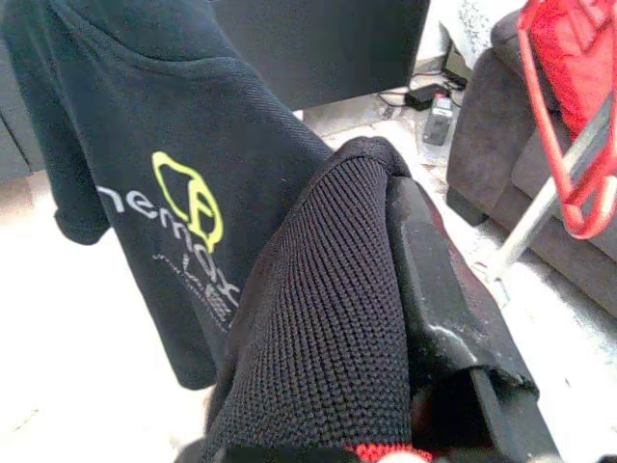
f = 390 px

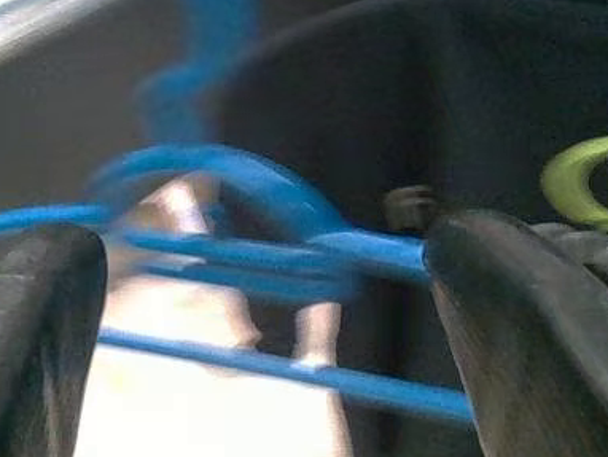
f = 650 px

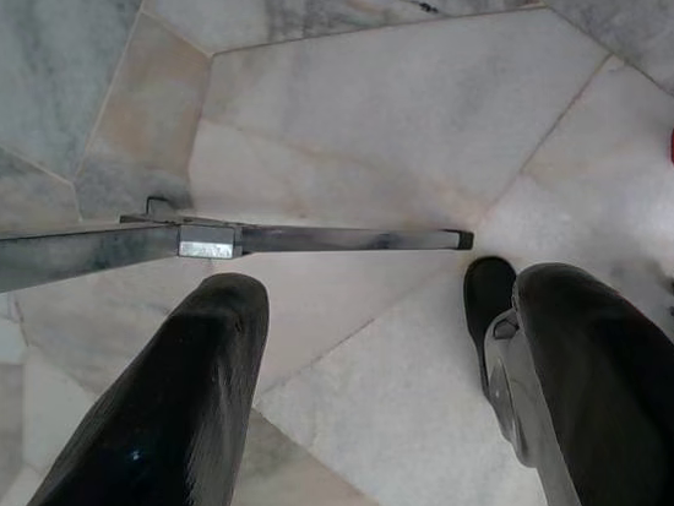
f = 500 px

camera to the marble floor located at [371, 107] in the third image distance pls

0.625 metres.

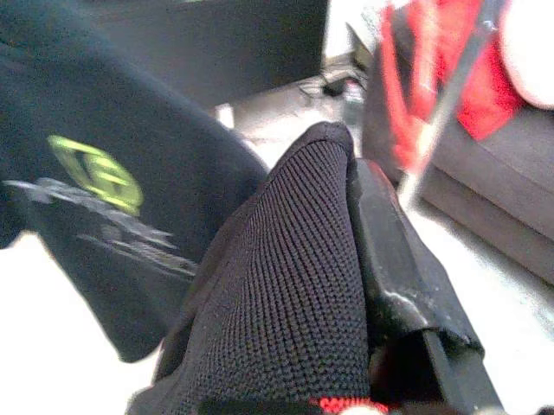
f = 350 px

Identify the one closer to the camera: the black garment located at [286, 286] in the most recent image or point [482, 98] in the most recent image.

The black garment located at [286, 286] in the most recent image.

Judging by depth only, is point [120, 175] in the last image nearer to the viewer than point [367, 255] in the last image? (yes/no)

No.

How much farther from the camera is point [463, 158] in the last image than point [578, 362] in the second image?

0.803 metres.

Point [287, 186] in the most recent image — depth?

0.074 metres.

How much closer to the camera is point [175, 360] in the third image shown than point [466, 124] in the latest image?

0.757 metres.

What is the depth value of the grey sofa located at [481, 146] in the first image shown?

1.020 metres.

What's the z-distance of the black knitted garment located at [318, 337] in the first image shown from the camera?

0.058 metres.

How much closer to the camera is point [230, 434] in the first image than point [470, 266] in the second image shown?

0.031 metres.

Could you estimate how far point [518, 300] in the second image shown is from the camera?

0.078 metres.

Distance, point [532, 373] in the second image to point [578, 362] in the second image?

0.009 metres.

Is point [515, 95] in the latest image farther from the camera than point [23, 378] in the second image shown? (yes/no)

Yes.

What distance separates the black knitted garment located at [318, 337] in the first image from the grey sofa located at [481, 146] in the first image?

1.084 metres.

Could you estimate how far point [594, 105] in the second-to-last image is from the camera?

0.575 metres.

